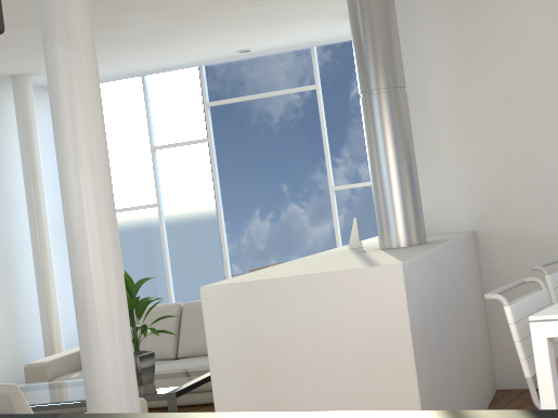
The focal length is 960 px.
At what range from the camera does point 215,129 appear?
8.29 meters

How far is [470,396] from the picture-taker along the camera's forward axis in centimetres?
421

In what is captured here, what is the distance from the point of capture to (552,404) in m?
2.33

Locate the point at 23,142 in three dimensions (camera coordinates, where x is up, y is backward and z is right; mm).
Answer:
(522, -7676, -1965)

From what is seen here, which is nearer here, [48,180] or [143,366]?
[143,366]

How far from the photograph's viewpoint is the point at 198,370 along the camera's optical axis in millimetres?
5295

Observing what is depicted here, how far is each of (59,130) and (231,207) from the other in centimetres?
541

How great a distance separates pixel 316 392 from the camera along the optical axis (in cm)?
338

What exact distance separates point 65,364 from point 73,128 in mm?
3837

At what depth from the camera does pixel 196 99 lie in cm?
833

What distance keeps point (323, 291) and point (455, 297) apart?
1026 millimetres

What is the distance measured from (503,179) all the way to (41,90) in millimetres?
4819

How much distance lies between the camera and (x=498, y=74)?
486cm

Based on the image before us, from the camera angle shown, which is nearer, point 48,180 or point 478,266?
point 478,266

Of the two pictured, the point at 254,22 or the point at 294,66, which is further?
the point at 294,66

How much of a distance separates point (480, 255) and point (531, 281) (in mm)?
2067

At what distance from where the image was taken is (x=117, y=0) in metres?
5.60

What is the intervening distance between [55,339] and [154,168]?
66.5 inches

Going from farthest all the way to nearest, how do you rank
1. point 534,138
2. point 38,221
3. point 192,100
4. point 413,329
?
1. point 192,100
2. point 38,221
3. point 534,138
4. point 413,329

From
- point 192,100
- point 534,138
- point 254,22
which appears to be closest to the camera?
point 534,138

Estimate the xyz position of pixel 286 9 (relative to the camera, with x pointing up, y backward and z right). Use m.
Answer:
(1.32, -6.34, 0.05)

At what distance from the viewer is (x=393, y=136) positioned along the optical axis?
14.1 ft

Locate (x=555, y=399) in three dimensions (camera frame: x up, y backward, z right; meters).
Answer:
(-0.47, -2.33, 0.68)
